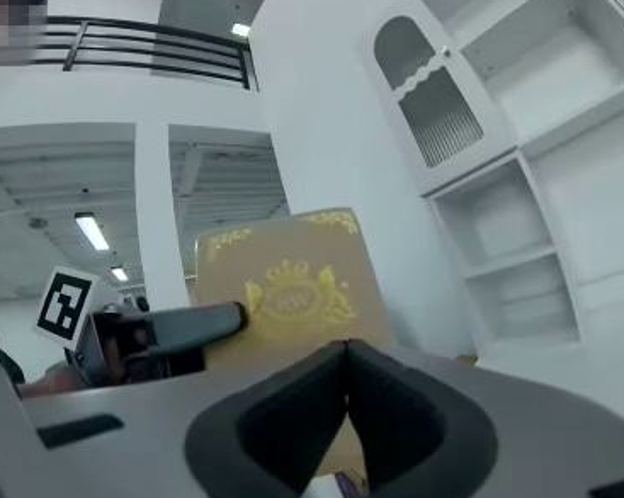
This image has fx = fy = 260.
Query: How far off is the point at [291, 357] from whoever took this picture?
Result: 20.7 cm
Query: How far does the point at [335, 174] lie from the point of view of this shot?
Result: 136.1 cm
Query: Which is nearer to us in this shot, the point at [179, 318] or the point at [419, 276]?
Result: the point at [179, 318]
